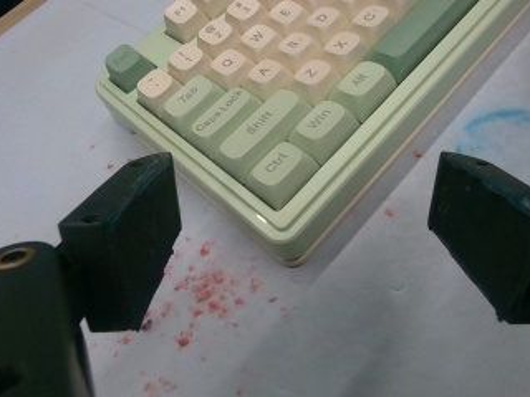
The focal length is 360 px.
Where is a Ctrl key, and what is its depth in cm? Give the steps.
Position in the image: (285, 169)
Edges: (260, 197), (300, 153)
Size in pixels = √((300 − 260)² + (197 − 153)²) = 59 px
Actual size ≈ 2.1 cm
Distance = focal length × actual size / size in pixels = 360 × 2.1 / 59 = 12.8 cm
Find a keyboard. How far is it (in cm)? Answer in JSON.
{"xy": [285, 91], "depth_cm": 14.1}
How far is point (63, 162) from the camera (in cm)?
20.2
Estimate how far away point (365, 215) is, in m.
0.14
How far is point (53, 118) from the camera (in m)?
0.23
